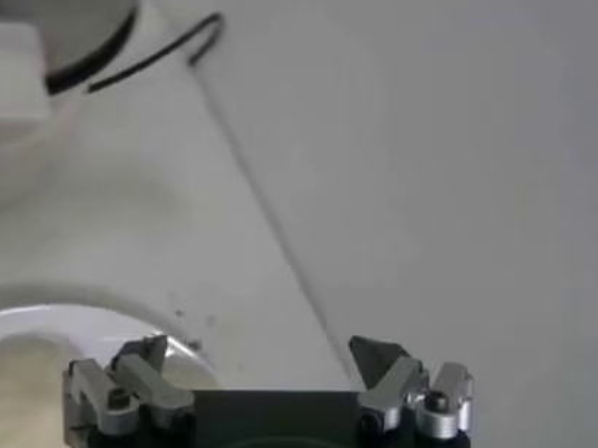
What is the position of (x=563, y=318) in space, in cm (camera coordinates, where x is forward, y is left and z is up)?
(36.1, -18.3, -6.6)

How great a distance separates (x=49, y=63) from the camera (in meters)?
0.224

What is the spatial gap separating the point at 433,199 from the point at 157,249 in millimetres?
232

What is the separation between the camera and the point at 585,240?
34.0 cm

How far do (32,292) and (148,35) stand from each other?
340 mm

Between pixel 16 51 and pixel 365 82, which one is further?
pixel 365 82

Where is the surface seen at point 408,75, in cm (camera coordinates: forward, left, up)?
(38.8, -8.2, 11.4)

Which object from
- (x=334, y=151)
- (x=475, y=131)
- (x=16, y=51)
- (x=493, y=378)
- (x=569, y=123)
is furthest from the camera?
(x=334, y=151)

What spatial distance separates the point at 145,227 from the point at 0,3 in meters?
0.260

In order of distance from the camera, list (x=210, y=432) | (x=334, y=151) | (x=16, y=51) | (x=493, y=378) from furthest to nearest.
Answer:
(x=334, y=151) > (x=493, y=378) > (x=16, y=51) > (x=210, y=432)

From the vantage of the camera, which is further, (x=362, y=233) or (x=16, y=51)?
(x=362, y=233)

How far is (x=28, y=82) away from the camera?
186mm

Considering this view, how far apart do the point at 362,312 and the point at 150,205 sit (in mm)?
225

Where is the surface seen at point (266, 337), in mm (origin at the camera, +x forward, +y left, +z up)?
(444, 31, -104)

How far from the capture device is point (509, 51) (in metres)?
0.340

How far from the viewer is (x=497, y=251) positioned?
0.378 metres

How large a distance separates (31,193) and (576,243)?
396 millimetres

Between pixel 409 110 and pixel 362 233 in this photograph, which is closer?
pixel 409 110

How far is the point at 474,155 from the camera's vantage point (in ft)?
1.218

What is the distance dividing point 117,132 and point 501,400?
0.408 metres

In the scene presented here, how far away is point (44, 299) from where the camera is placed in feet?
1.085

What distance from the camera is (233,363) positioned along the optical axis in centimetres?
40.8

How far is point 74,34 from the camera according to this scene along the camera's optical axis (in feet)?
0.721
